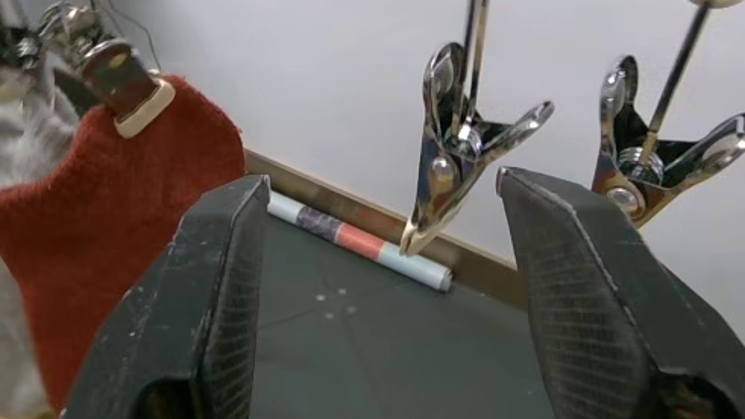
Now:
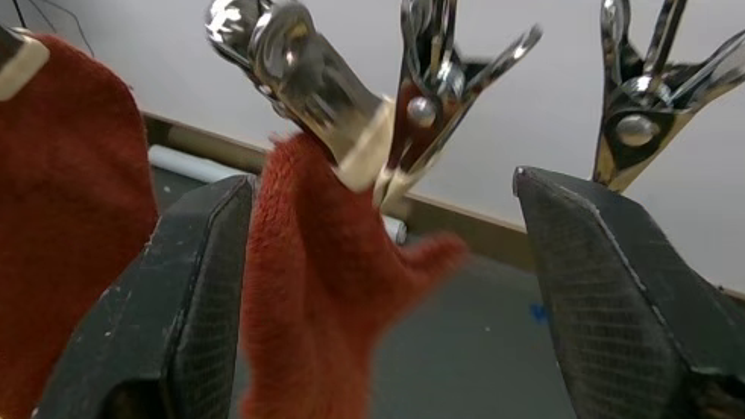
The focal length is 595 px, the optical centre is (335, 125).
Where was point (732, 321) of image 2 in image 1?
on the gripper
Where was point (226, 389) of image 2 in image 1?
on the gripper
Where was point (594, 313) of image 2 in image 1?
on the gripper
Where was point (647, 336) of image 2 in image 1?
on the gripper
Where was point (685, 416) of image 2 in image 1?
on the gripper
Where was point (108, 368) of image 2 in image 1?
on the gripper
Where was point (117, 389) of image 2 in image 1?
on the gripper
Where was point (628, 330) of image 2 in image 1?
on the gripper
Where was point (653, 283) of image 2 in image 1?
on the gripper
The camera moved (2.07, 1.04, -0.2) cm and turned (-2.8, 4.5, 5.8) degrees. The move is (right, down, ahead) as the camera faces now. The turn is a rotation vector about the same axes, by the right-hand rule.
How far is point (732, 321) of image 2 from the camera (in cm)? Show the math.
Same point in image 1: it moves with the camera, so can't triangulate
Depth by eye ~ 6.3 cm
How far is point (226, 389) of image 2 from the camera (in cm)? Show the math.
Same point in image 1: it moves with the camera, so can't triangulate
Depth by eye ~ 7.9 cm
